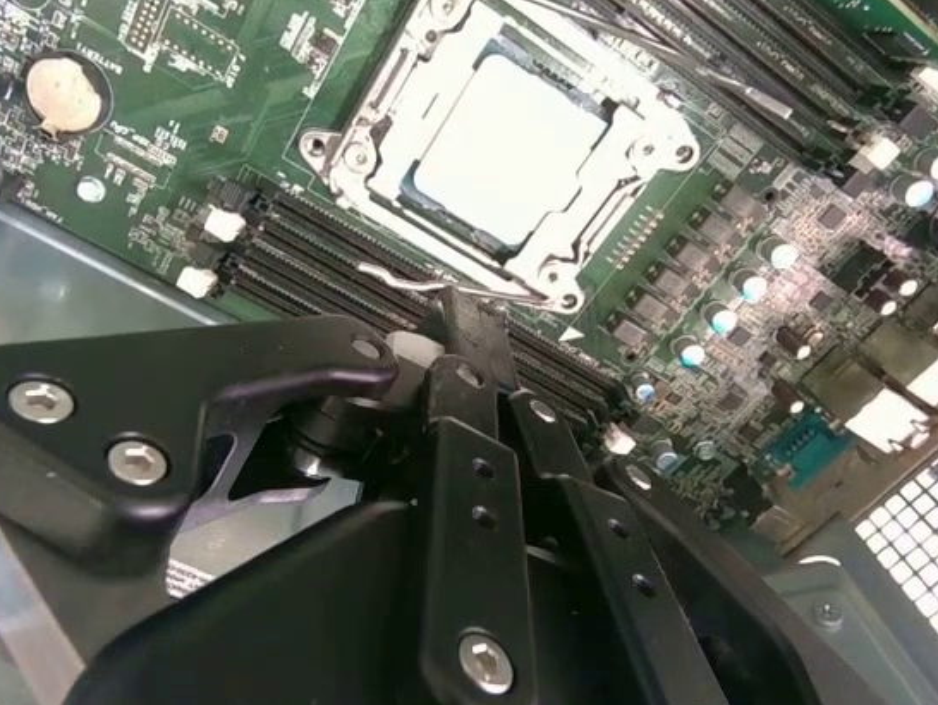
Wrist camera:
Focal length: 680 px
Estimate the cpu's real width, not how big it looks in the image.
A. 0.027 m
B. 0.010 m
C. 0.016 m
D. 0.044 m
D

What's the distance to the motherboard from the camera position?
A. 0.359 m
B. 0.186 m
B

Depth of the cpu from the viewer?
A. 0.127 m
B. 0.195 m
B

distance from camera to the socket?
A. 0.102 m
B. 0.190 m
B

